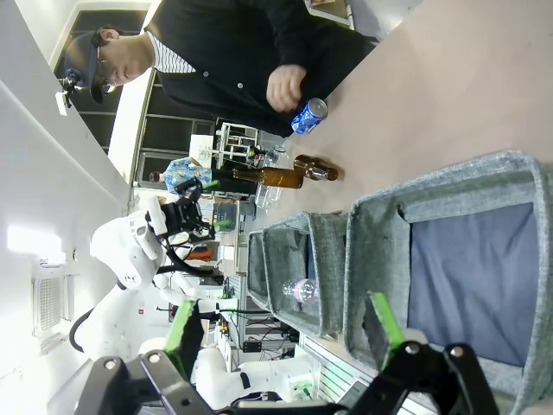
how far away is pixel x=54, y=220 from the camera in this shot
267.5 cm

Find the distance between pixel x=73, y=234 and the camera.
317.4 cm

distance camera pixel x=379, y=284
43.8 cm

